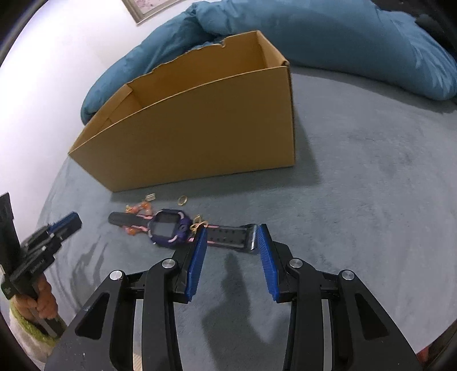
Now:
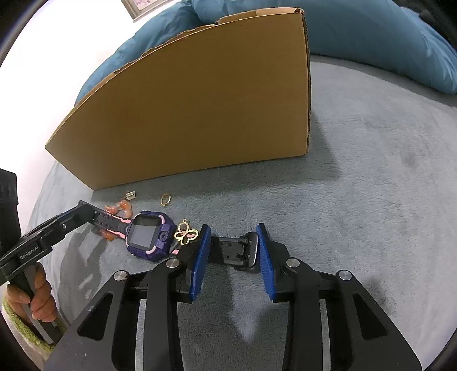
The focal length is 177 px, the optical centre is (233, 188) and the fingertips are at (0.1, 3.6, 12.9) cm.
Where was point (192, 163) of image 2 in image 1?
[204, 170]
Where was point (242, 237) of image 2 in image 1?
[243, 227]
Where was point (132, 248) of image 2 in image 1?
[156, 238]
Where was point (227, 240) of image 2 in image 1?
[231, 228]
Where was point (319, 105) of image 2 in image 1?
[309, 121]
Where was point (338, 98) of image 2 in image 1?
[328, 113]
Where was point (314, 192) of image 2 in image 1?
[300, 194]
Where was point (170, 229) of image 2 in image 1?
[188, 222]
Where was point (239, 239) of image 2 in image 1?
[241, 227]
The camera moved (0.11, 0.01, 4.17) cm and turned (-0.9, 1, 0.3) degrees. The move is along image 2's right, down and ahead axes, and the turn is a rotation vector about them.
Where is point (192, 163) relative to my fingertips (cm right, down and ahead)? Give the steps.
Match in image 1: (204, 170)
Lens distortion: small
With the camera's turn undone = (204, 170) rotated by (0.9, -1, -0.3) degrees = (201, 167)
Shift in x = 201 - 192 = 9 px, too small to triangulate
Depth by eye: about 15.3 cm
Right of the camera = (x - centre x) * depth / focal length = (192 - 233) * 15.3 / 177 = -3.5 cm
Down from the camera = (y - centre y) * depth / focal length = (163 - 188) * 15.3 / 177 = -2.2 cm
From the fingertips = (right, down, depth) - fingertips = (-3.5, -2.2, 15.3) - (0.1, 3.6, 12.9) = (-3.6, -5.8, 2.4) cm
Between the fingers? no
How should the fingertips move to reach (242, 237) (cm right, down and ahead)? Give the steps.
Match in image 1: (243, 227)
Lens distortion: too large to triangulate
Depth by eye: about 11.2 cm
Right of the camera = (x - centre x) * depth / focal length = (242 - 233) * 11.2 / 177 = 0.6 cm
Down from the camera = (y - centre y) * depth / focal length = (237 - 188) * 11.2 / 177 = 3.1 cm
From the fingertips = (right, down, depth) - fingertips = (0.6, 3.1, 11.2) - (0.1, 3.6, 12.9) = (0.5, -0.5, -1.7) cm
Between the fingers? yes
